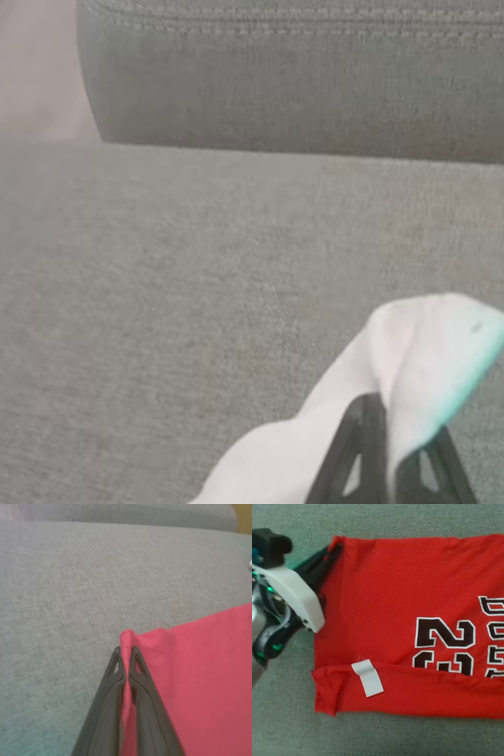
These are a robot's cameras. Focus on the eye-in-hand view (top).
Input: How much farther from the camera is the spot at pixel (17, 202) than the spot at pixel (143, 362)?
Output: approximately 6.1 centimetres
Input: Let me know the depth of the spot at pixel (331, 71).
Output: approximately 30.4 centimetres
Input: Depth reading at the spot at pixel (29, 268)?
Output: approximately 21.4 centimetres
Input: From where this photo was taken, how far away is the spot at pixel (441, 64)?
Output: approximately 27.8 centimetres
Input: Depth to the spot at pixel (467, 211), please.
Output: approximately 17.8 centimetres
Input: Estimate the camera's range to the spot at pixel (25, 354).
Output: approximately 19.1 centimetres
